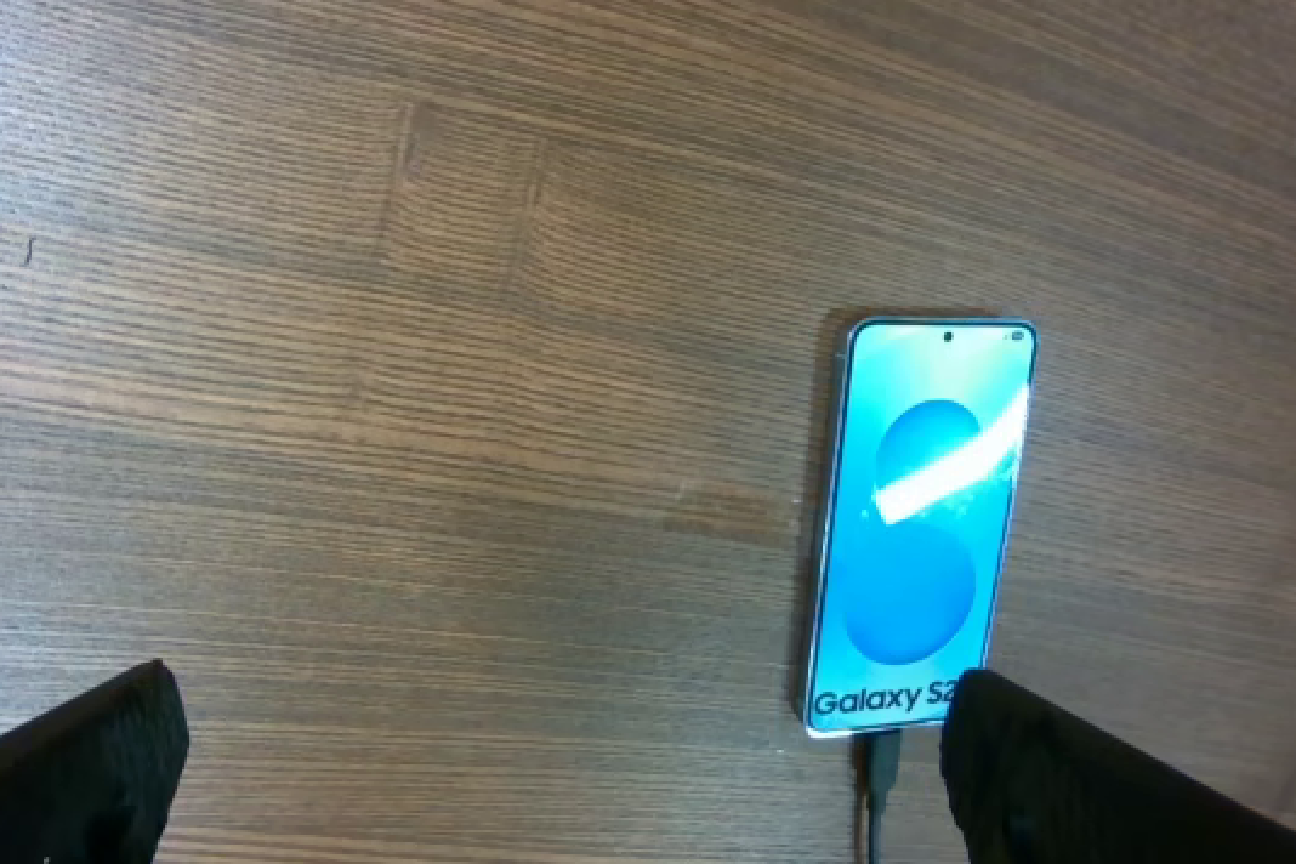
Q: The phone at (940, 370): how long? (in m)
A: Around 0.144 meters, longest side.
